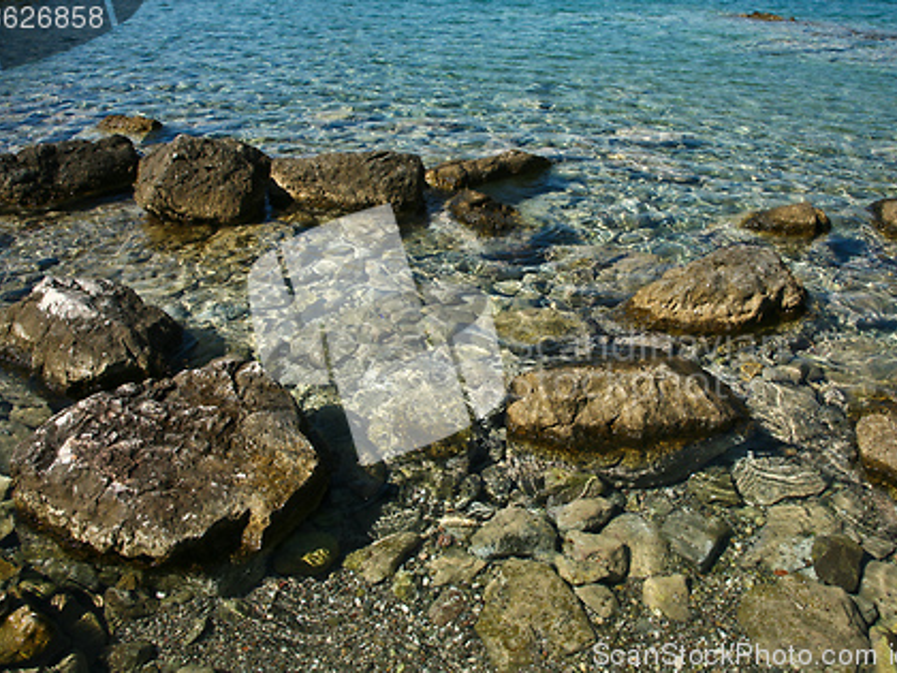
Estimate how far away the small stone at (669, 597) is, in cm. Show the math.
Endpoints: (642, 597), (689, 597)
True size ≈ 23.4 cm
Size in the image = 689 - 642 = 47 px
Focal length ≈ 630 px
Distance = focal length * true size / size in the image = 630 * 23.4 / 47 = 313.7 cm
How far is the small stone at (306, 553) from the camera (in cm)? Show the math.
Endpoints: (275, 553), (339, 553)
True size ≈ 33.1 cm
Size in the image = 339 - 275 = 64 px
Distance = focal length * true size / size in the image = 630 * 33.1 / 64 = 325.8 cm
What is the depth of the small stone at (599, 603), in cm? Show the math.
Endpoints: (583, 585), (607, 622)
True size ≈ 21.8 cm
Size in the image = sqrt((607 - 583)^2 + (622 - 585)^2) = 44 px
Distance = focal length * true size / size in the image = 630 * 21.8 / 44 = 312.1 cm
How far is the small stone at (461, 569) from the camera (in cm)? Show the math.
Endpoints: (429, 571), (486, 561)
True size ≈ 29.9 cm
Size in the image = sqrt((486 - 429)^2 + (571 - 561)^2) = 58 px
Distance = focal length * true size / size in the image = 630 * 29.9 / 58 = 324.8 cm
